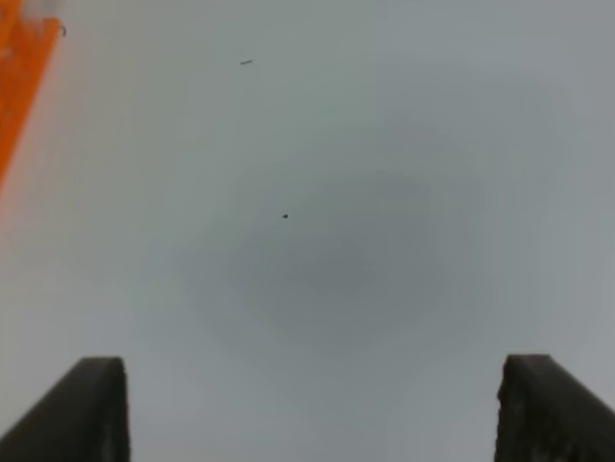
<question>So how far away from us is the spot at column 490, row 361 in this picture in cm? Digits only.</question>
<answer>41.5</answer>
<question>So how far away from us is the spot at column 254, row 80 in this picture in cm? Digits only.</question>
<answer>53.4</answer>
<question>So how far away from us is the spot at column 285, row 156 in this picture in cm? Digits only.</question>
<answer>49.7</answer>
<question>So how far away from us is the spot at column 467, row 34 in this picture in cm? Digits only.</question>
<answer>54.9</answer>
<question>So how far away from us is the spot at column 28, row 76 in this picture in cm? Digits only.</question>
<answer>53.0</answer>
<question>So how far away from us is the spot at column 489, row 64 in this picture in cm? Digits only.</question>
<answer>53.2</answer>
